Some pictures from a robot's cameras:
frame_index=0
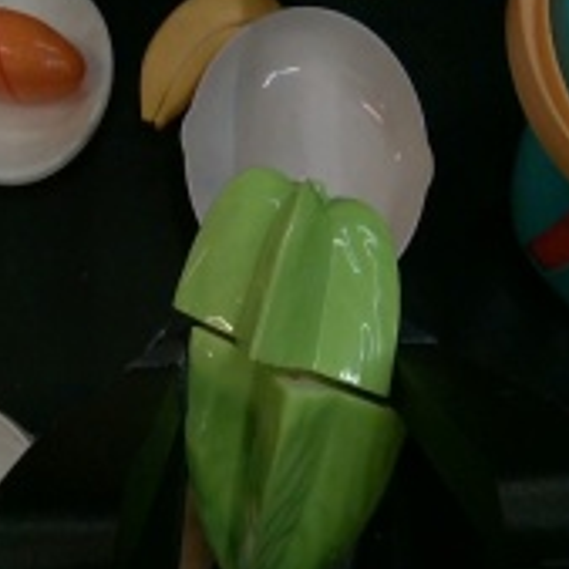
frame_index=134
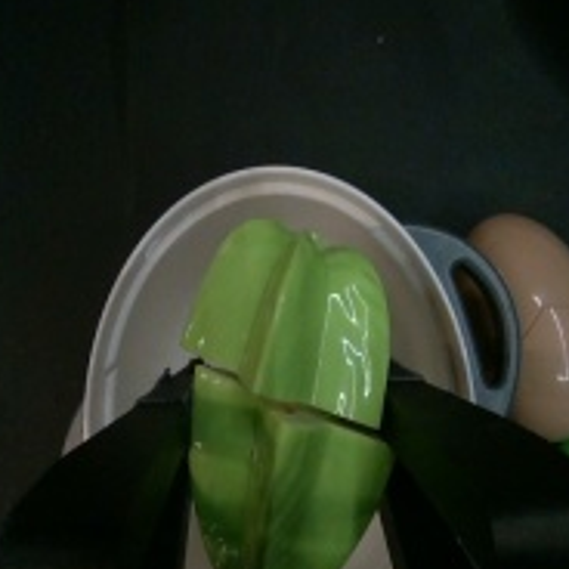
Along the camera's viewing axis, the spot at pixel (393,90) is 23 centimeters out.
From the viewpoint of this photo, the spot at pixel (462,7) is 24 centimeters away.
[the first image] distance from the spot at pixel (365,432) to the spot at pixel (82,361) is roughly 21 centimeters
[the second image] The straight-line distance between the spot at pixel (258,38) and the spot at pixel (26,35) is 13 centimeters.
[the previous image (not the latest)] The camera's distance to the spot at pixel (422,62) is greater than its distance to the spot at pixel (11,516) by 25 centimeters.
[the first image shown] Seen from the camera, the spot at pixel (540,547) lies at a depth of 7 centimeters.
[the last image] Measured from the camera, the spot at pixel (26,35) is 25 centimeters away.
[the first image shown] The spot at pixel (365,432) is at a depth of 10 centimeters.
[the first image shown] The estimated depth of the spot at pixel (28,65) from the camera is 28 centimeters.
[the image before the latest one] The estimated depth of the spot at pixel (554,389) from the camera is 27 centimeters.
